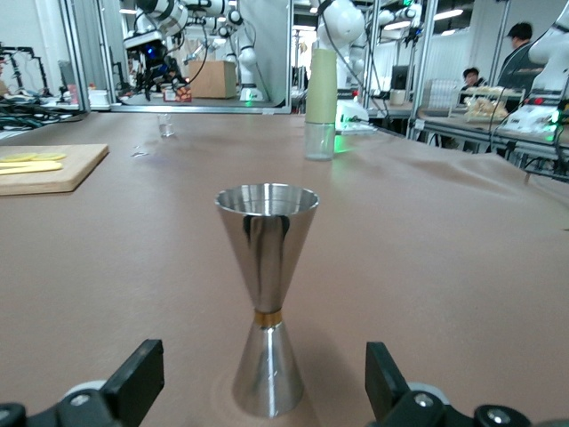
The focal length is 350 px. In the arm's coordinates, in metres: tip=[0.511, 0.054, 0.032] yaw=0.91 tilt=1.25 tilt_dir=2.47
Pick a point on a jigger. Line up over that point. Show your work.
Jigger: pixel (267, 294)
Going straight down, the gripper lands at: (265, 347)
Gap right in the image ≈ 0.000 m
Gap up in the image ≈ 0.015 m
Image right, in the arm's axes = (cos(yaw), sin(yaw)) = (cos(0.91), sin(0.91)) = (0.614, 0.790)
Image up, in the arm's axes = (-sin(yaw), cos(yaw)) = (-0.790, 0.614)
Move = gap right × image right + gap up × image up = 0.000 × (0.614, 0.790) + 0.015 × (-0.790, 0.614) = (-0.012, 0.009) m
Goal = tip + move = (0.511, 0.054) + (-0.012, 0.009) = (0.499, 0.063) m
Distance to move = √((-0.012)² + 0.009²) = 0.015 m
Lined up already (within 0.02 m)? 0.015 < 0.02, so yes
